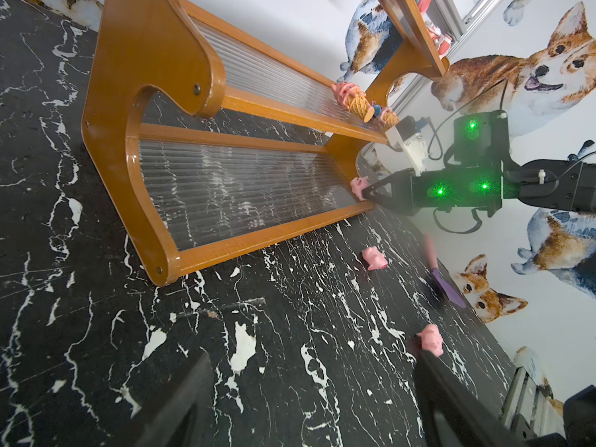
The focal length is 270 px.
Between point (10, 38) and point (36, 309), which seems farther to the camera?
point (10, 38)

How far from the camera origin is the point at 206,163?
373mm

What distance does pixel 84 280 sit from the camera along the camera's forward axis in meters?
0.214

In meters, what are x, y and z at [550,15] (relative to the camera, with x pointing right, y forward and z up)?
(0.625, 0.601, 0.482)

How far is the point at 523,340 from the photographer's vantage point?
2.038 ft

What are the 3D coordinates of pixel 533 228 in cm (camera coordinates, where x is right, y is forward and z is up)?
(57.4, 61.2, -1.0)

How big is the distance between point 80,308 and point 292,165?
388 mm

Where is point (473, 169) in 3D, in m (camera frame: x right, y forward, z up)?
(0.249, 0.360, 0.072)

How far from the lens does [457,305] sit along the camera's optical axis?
0.606 metres

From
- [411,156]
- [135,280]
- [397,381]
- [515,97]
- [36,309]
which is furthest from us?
[515,97]

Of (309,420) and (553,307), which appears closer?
(309,420)

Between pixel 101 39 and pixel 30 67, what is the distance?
0.469ft

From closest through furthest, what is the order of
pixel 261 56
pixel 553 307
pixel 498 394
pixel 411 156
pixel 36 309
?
1. pixel 36 309
2. pixel 261 56
3. pixel 411 156
4. pixel 498 394
5. pixel 553 307

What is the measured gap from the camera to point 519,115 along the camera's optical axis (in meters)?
0.643

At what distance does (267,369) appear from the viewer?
25.5 cm

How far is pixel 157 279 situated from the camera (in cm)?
23.4

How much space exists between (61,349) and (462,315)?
0.678m

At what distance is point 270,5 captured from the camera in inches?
19.92

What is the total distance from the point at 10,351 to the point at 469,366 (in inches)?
23.47

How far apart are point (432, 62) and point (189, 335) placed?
516 mm

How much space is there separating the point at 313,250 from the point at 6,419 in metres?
0.315

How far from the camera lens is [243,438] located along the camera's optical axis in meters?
0.212

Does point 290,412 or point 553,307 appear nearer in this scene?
point 290,412
